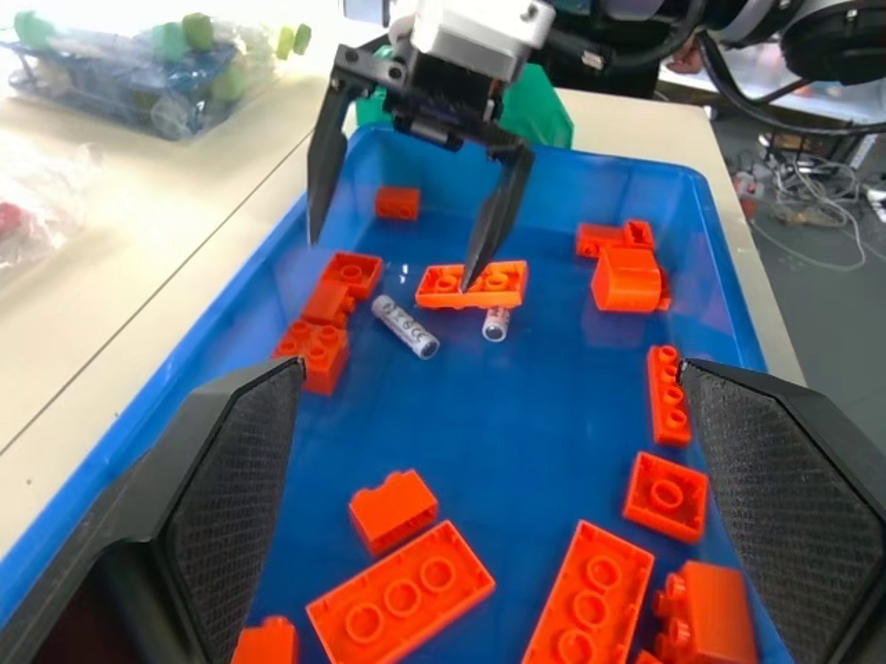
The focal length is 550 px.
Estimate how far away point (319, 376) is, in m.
0.269
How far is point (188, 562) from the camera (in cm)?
6.0
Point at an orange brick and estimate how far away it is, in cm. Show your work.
Location: (389, 512)
Edges: (356, 529), (429, 489)
Size in pixels = sqrt((429 - 356)^2 + (529 - 489)^2) = 83 px
Physical size ≈ 3.2 cm
Distance = focal length * physical size / size in pixels = 550 * 3.2 / 83 = 21.2 cm
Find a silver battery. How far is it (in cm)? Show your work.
Location: (402, 324)
Edges: (376, 299), (433, 353)
Size in pixels = sqrt((433 - 376)^2 + (353 - 299)^2) = 79 px
Physical size ≈ 4.6 cm
Distance = focal length * physical size / size in pixels = 550 * 4.6 / 79 = 32.0 cm
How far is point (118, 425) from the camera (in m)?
0.189
